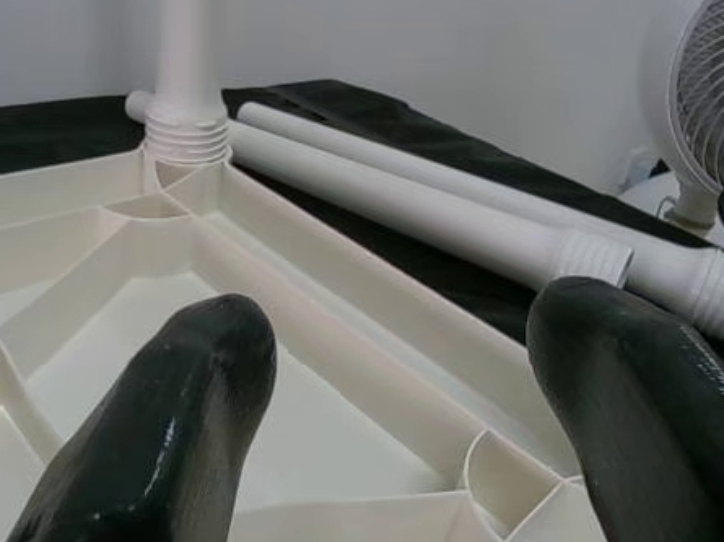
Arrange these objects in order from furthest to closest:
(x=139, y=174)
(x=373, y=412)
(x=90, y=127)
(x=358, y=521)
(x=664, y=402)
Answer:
(x=90, y=127) > (x=139, y=174) > (x=373, y=412) > (x=358, y=521) > (x=664, y=402)

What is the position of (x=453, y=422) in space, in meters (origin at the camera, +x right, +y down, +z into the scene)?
(0.035, 0.058, 0.262)

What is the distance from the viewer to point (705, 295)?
0.377m

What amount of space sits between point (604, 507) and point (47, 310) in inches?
10.64

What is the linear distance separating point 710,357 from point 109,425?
0.205 feet

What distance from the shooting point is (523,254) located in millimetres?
380

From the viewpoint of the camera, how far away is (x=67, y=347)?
0.288 metres

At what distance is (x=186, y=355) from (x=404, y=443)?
20.1 centimetres

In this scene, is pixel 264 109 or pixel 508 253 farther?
pixel 264 109

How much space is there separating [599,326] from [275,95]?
1.947 feet

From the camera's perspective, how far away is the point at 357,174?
0.423 metres

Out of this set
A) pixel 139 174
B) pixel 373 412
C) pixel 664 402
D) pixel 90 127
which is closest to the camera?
pixel 664 402

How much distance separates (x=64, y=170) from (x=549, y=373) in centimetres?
32.6

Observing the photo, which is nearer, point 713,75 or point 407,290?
point 407,290

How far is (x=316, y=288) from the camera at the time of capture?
351mm

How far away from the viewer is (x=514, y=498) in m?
0.244

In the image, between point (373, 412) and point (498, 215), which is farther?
point (498, 215)

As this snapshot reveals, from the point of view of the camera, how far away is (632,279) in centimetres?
39.4

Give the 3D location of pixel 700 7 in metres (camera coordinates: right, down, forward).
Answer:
(0.271, -0.211, 0.526)

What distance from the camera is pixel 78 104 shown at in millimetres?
517

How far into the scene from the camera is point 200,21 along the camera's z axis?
0.355 meters

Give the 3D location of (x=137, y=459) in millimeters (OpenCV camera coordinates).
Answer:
(-21, 17, 62)

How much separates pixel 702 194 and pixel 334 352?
0.500 metres
